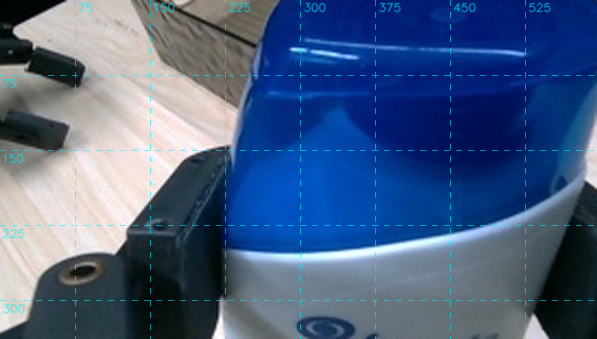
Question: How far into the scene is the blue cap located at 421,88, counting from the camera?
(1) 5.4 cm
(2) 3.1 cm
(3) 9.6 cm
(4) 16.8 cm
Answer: 1

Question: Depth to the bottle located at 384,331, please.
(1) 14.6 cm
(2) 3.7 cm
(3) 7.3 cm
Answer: 3

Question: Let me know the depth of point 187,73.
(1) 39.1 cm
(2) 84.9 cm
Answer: 1

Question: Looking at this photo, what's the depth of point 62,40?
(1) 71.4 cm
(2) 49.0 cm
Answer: 2

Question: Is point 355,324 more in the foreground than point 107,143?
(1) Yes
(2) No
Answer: 1

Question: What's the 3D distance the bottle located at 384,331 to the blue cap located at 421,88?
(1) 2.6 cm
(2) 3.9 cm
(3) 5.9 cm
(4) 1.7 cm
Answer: 2

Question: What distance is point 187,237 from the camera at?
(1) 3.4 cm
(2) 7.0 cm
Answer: 2

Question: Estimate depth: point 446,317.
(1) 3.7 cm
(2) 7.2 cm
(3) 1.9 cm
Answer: 2

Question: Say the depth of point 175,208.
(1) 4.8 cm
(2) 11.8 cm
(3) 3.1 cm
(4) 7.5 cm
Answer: 4

